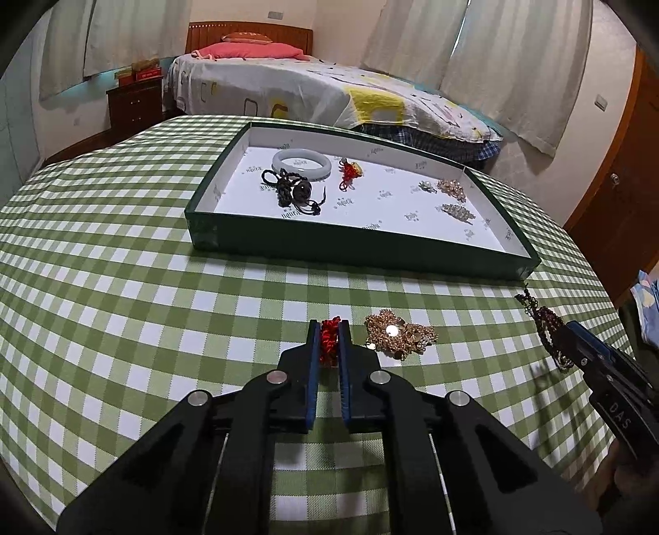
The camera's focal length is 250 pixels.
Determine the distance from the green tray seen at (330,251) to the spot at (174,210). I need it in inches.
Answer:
They're about 5.6 in apart.
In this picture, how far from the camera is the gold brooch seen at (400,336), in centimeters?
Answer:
15.0 cm or so.
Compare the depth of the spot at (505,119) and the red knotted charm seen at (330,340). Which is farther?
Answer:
the spot at (505,119)
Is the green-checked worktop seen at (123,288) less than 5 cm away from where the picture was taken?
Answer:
No.
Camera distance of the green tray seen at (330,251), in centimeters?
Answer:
It's roughly 17.5 cm from the lens.
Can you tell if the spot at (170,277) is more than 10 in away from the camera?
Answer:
No.
